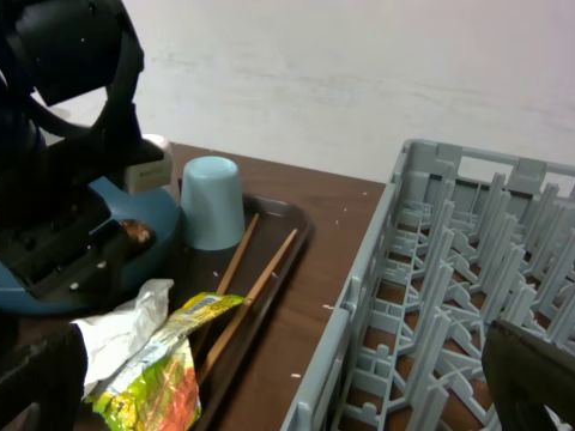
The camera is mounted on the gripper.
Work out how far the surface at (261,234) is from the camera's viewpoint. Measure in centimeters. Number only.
45.0
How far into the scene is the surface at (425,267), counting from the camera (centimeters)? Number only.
39.6
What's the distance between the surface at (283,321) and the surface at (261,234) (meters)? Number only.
0.133
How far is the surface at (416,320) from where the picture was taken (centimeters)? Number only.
34.4
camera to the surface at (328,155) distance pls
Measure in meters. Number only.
0.624
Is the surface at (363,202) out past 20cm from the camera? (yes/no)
Yes.
